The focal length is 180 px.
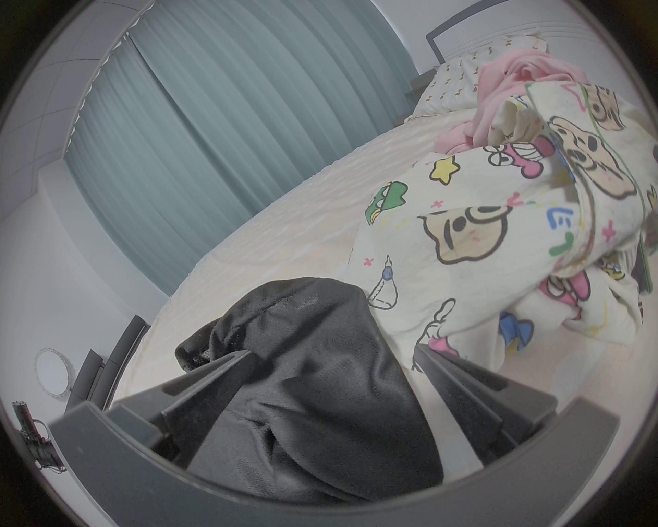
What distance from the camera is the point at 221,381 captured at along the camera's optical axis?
0.202 ft

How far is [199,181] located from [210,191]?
0.124 metres

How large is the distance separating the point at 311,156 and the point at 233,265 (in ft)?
3.440

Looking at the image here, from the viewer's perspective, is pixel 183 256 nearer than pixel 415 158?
No

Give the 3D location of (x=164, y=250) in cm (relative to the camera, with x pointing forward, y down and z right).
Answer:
(145.7, -14.1, -172.8)

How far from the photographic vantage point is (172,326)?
39.4cm

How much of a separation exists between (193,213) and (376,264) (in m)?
1.739

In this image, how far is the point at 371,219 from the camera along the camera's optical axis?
0.457 feet

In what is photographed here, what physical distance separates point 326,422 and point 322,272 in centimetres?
13.3

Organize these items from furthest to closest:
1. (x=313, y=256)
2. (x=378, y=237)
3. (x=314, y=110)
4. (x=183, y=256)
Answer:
(x=183, y=256) > (x=314, y=110) > (x=313, y=256) > (x=378, y=237)

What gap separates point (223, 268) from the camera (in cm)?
46.3

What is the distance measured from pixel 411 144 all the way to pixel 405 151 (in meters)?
0.060

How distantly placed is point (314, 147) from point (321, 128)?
142 millimetres

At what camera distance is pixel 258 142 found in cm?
104.6

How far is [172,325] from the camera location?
0.399m

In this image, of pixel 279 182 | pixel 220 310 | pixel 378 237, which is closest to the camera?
pixel 378 237

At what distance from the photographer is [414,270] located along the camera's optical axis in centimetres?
8.2

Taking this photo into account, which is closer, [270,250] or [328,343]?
[328,343]

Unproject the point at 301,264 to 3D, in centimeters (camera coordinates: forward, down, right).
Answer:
(22.1, 0.1, -3.4)

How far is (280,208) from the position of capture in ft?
2.119

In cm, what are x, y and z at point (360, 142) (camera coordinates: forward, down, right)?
(110.8, -85.8, 22.7)

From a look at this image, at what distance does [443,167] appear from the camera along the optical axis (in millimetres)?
96

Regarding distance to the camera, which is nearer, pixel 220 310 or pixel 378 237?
pixel 378 237
